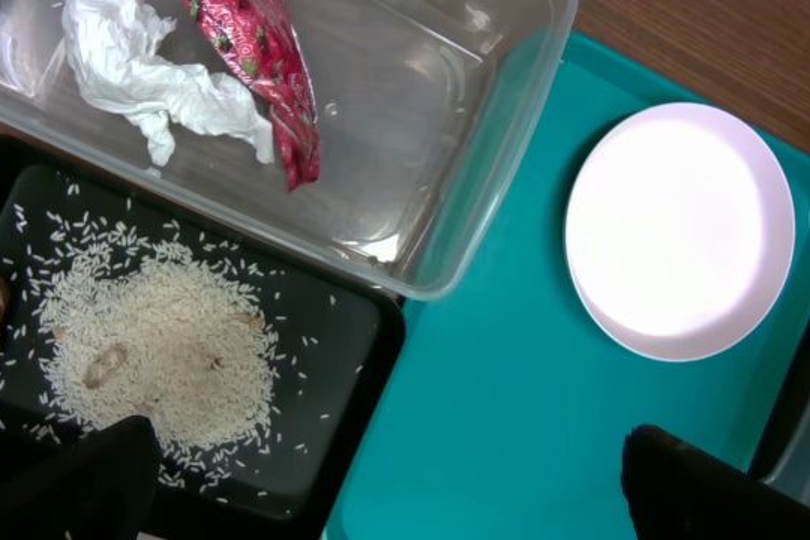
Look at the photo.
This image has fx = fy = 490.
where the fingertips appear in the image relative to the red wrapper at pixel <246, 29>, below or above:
Below
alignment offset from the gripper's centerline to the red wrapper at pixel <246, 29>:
Left: 8.6cm; up: 7.5cm
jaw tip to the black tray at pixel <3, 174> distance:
32.1cm
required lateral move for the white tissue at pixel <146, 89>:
Left
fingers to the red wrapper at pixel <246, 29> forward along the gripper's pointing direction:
24.4cm
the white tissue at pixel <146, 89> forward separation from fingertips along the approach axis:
21.7cm
